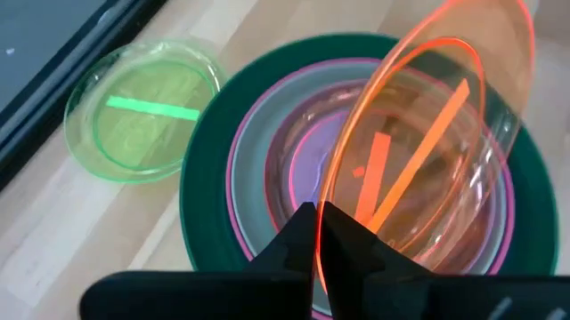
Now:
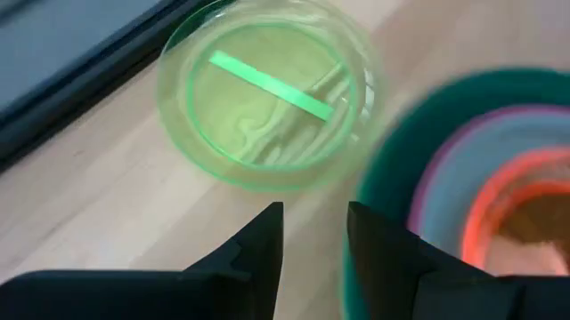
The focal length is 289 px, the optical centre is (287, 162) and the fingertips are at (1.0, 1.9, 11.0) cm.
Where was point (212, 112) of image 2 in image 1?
[113, 140]
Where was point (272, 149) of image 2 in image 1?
[161, 151]
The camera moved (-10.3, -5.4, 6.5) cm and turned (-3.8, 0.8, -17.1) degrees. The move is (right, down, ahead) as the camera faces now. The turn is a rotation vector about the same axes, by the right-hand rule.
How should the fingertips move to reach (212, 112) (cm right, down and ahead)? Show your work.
Match in image 1: (113, 140)
Lens distortion: small
Corrected for the turn = (113, 140) rotated by (3.8, -0.8, 17.1) degrees = (123, 69)
Disparity in x = 123 - 212 = -89 px
Pixels from centre = 123 - 287 = -164 px
Depth = (focal length * move right - pixels from centre * move ahead) / disparity = (289 * (-10.3) - (-164) * 6.5) / (-89) = (-2976.7 - (-1066)) / (-89) = -1910.7 / (-89) = 21.5 cm
Right of the camera = (x - centre x) * depth / focal length = (212 - 287) * 21.5 / 289 = -5.6 cm
Down from the camera = (y - centre y) * depth / focal length = (112 - 162) * 21.5 / 289 = -3.7 cm
From the fingertips = (right, down, depth) - fingertips = (-5.6, -3.7, 21.5) - (1.0, 1.9, 11.0) = (-6.6, -5.6, 10.5) cm
If I closed now, would that point be between the fingertips? no
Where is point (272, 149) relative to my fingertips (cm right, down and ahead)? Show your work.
Match in image 1: (161, 151)
Lens distortion: small
Corrected for the turn = (161, 151) rotated by (3.8, -0.8, 17.1) degrees = (167, 94)
Disparity in x = 167 - 272 = -105 px
Pixels from centre = 167 - 287 = -120 px
Depth = (focal length * move right - pixels from centre * move ahead) / disparity = (289 * (-10.3) - (-120) * 6.5) / (-105) = (-2976.7 - (-780)) / (-105) = -2196.7 / (-105) = 20.9 cm
Right of the camera = (x - centre x) * depth / focal length = (272 - 287) * 20.9 / 289 = -1.1 cm
Down from the camera = (y - centre y) * depth / focal length = (149 - 162) * 20.9 / 289 = -0.9 cm
From the fingertips = (right, down, depth) - fingertips = (-1.1, -0.9, 20.9) - (1.0, 1.9, 11.0) = (-2.1, -2.8, 9.9) cm
If I closed now, would that point be between the fingertips? no
